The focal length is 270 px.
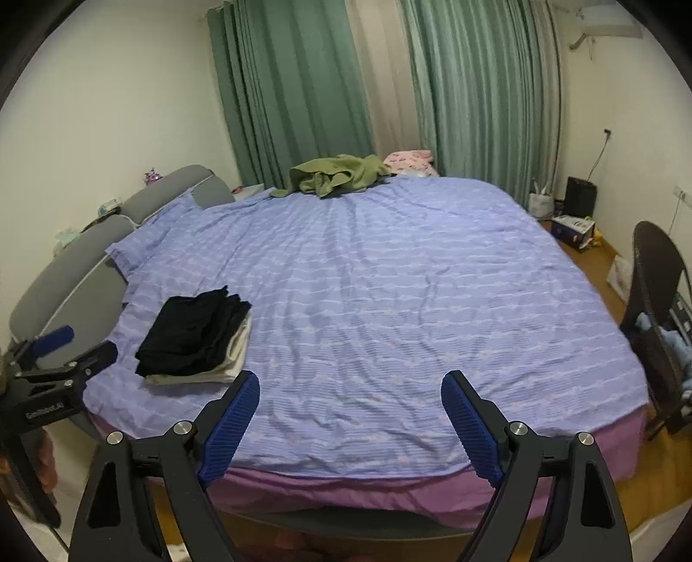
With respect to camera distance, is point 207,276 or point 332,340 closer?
point 332,340

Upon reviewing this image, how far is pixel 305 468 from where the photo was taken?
1.382 ft

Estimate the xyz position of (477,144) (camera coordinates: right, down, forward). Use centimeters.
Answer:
(111.4, -134.7, 187.9)

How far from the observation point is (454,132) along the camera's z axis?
6.073 ft

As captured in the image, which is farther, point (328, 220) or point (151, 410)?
point (328, 220)

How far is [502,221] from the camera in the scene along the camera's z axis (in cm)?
102.7

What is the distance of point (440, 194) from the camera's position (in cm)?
131.1

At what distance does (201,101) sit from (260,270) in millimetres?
2146

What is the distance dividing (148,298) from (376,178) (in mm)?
1337

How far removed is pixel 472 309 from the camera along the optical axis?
0.65 meters

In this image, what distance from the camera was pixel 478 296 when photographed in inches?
26.97

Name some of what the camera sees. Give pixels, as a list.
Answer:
- dark chair [658,311]

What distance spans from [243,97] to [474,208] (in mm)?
2202

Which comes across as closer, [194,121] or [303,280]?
[303,280]

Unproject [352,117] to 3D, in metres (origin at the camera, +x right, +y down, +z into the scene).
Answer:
(0.016, -1.573, 1.957)

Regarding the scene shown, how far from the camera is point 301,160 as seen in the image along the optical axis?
2239 mm

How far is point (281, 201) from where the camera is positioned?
1.53m

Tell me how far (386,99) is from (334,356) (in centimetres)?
220.7
